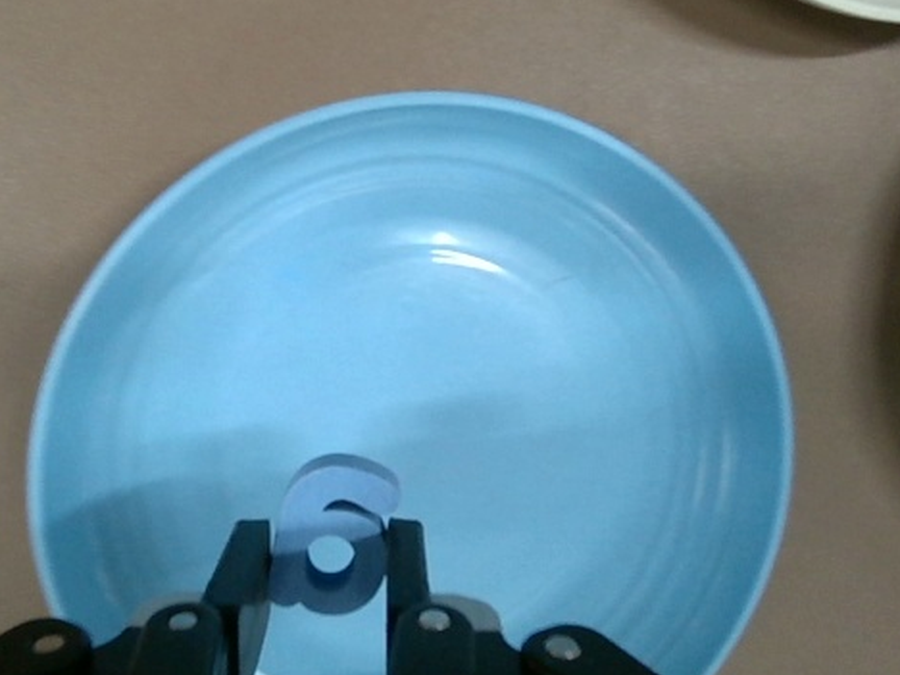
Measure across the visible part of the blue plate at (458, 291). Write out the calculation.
True size ≈ 18.6 cm
Opposite edges: (57, 347), (788, 411)
Apparent size = √((788 - 57)² + (411 - 347)²) = 734 px
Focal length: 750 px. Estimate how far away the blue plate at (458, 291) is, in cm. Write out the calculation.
Distance = focal length · true size / apparent size = 750 · 18.6 / 734 = 19.0 cm
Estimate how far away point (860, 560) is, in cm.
23.7
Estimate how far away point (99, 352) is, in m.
0.183
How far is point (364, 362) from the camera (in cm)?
20.5
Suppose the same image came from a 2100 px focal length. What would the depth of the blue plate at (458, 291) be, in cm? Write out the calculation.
Distance = focal length · true size / apparent size = 2100 · 18.6 / 734 = 53.2 cm
